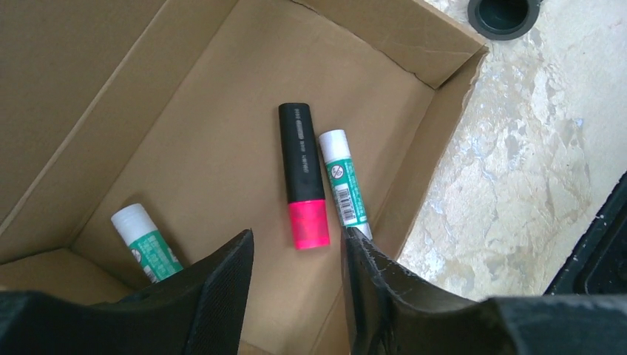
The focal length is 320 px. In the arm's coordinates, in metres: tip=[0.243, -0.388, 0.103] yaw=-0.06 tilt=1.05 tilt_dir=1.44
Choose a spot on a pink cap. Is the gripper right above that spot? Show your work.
Pink cap: at (309, 225)
Going straight down, the gripper lands at: (292, 236)
Gap right in the picture ≈ 0.011 m
Gap up in the picture ≈ 0.008 m
Picture right, in the arm's axes = (cos(yaw), sin(yaw)) = (cos(-0.06), sin(-0.06)) = (0.998, -0.060)
Picture up, in the arm's axes = (-sin(yaw), cos(yaw)) = (0.060, 0.998)
Move = gap right × picture right + gap up × picture up = 0.011 × (0.998, -0.060) + 0.008 × (0.060, 0.998) = (0.011, 0.007) m
New position = tip + move = (0.243, -0.388) + (0.011, 0.007) = (0.254, -0.381) m
Length of the move = √(0.011² + 0.007²) = 0.013 m
Lined up (within 0.02 m)? 0.013 < 0.02, so yes
